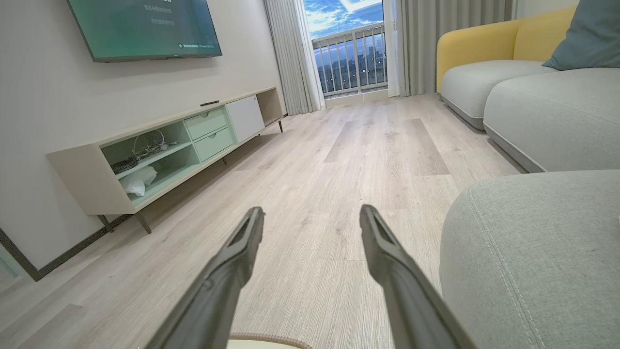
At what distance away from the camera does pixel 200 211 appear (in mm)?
1356

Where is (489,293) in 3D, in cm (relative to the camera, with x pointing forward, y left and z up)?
(26.2, -20.0, -13.2)

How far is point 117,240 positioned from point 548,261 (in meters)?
1.64

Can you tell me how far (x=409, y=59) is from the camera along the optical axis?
10.139 feet

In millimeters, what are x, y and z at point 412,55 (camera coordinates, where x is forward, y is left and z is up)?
(3060, -1320, 1526)

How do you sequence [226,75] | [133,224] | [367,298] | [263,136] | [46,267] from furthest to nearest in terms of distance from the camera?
[263,136] → [226,75] → [133,224] → [46,267] → [367,298]

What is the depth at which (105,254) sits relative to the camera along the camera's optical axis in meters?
1.14

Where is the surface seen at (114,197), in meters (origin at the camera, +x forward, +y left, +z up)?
(1.092, 0.900, -0.104)

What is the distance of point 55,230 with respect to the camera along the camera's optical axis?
3.626ft

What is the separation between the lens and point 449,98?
2023mm

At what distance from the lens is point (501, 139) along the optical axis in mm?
1175

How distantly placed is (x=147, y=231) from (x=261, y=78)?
2316 mm

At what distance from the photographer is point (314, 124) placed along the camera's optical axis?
2.79 m

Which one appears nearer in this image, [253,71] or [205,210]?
[205,210]

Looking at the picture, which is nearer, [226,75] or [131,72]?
[131,72]

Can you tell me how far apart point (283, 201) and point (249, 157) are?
96.9cm

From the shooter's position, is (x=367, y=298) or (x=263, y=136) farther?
(x=263, y=136)

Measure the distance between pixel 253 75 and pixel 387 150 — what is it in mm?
1989

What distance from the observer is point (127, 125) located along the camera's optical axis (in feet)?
4.70

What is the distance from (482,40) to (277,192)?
2276 millimetres

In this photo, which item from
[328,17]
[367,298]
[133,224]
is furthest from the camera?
[328,17]

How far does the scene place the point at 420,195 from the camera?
1043 millimetres

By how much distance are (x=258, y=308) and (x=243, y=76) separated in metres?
2.51
